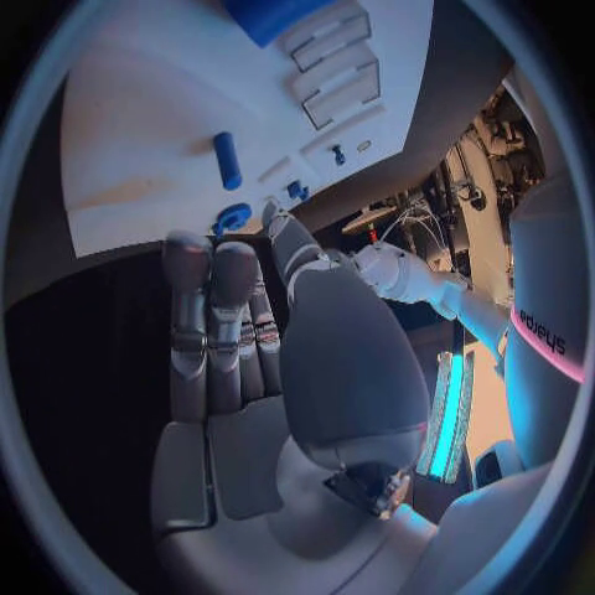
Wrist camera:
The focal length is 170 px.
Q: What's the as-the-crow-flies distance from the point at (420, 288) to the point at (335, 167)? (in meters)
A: 0.354m
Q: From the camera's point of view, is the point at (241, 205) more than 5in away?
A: Yep
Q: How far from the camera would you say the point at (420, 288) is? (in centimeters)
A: 38.8cm
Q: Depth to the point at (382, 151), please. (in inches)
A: 9.1in
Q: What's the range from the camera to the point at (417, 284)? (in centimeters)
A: 38.3cm
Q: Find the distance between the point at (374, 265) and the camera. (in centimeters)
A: 35.9cm
